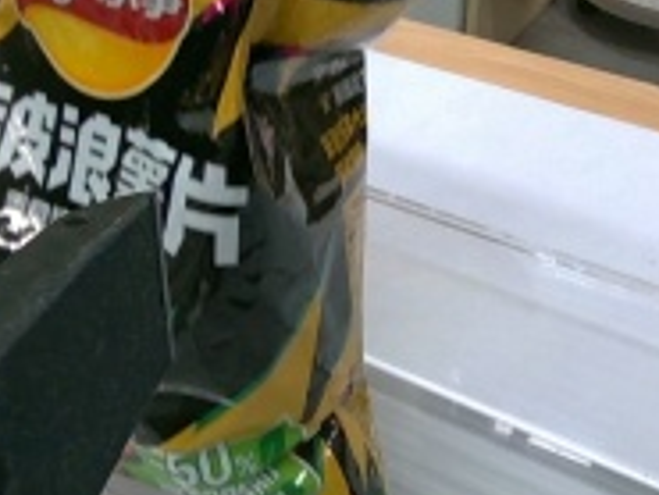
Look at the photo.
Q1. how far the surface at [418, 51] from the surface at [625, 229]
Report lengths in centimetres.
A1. about 22.7 centimetres

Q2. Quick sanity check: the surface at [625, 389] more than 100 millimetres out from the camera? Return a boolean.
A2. true

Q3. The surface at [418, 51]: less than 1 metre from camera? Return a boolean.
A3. true

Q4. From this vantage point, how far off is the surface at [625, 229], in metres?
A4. about 0.352 metres

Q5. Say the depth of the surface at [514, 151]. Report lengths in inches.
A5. about 15.9 inches

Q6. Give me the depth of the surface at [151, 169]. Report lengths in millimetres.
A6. about 175 millimetres

